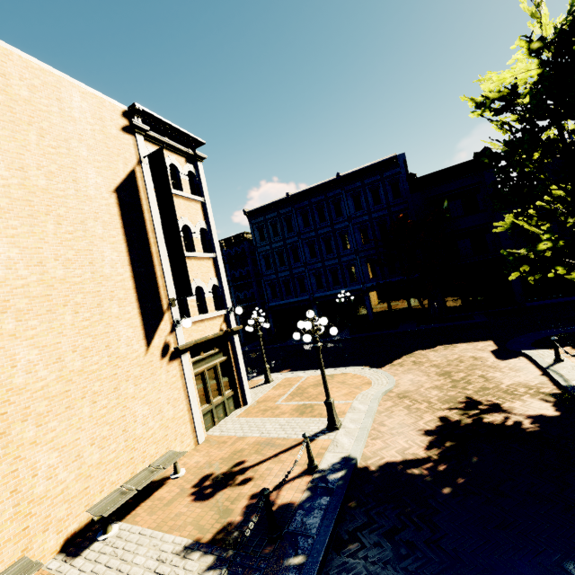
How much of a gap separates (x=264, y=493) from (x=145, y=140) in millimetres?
11584

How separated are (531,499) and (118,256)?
1107 centimetres

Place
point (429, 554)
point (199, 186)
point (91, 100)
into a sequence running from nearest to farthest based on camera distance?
point (429, 554)
point (91, 100)
point (199, 186)

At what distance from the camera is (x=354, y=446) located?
768 centimetres

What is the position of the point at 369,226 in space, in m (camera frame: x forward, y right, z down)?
(24.94, 7.13, -5.26)

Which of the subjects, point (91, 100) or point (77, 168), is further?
point (91, 100)

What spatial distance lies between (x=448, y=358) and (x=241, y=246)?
23756 millimetres

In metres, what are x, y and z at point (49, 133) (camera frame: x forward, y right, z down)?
(7.57, -6.26, -4.06)

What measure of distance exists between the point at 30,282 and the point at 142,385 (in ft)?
12.8

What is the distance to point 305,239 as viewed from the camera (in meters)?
27.4

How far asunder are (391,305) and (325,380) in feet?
57.6

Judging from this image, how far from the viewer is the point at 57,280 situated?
23.1 ft

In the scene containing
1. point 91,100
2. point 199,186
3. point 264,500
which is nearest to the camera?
point 264,500

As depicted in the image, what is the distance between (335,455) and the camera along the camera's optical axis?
747 cm

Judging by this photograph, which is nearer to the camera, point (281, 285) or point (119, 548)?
point (119, 548)

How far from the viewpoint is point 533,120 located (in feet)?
26.7

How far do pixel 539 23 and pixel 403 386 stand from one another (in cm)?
1164

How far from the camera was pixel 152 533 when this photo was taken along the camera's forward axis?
6.09 metres

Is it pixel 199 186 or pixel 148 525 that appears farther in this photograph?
pixel 199 186

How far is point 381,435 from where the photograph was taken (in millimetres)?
8195

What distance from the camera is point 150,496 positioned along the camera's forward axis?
7445 millimetres

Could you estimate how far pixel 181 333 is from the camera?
10000 millimetres

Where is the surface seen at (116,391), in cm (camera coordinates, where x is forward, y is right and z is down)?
(777, -463, 280)
